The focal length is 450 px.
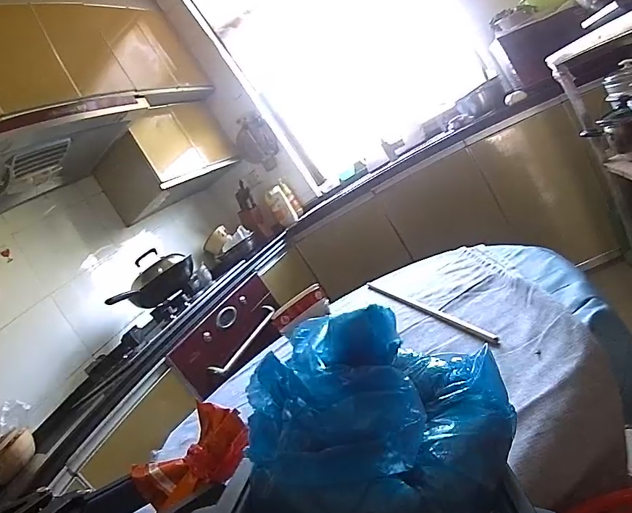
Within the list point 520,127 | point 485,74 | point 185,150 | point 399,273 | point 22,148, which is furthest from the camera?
point 185,150

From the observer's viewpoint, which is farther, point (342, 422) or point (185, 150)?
point (185, 150)

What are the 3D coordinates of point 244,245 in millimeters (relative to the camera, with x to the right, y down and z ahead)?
(-360, -59, 2244)

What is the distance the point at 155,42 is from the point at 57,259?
4.261 ft

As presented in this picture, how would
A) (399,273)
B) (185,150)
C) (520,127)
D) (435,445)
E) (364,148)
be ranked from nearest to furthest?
(435,445), (399,273), (520,127), (185,150), (364,148)

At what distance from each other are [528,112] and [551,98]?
110 millimetres

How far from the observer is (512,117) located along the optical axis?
4.964 feet

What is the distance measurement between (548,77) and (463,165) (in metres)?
0.54

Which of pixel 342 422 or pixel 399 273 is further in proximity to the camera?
pixel 399 273

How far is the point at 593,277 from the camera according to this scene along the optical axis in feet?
5.02

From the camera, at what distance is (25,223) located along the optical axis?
1526 millimetres

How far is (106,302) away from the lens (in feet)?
4.43

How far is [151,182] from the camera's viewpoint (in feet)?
6.11

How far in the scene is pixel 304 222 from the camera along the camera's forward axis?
1.95m

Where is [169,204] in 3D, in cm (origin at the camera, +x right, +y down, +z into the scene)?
(-76.9, -29.5, 226.9)

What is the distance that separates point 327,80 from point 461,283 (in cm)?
189.6

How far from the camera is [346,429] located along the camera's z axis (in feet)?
0.31

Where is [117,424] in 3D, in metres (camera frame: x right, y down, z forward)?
(-0.471, 0.362, 0.905)

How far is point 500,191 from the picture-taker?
1.61 m

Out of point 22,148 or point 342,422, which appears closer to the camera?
point 342,422

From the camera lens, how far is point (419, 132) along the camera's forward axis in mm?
2097

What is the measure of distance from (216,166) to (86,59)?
900 mm

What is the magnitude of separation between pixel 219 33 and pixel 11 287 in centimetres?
179.1
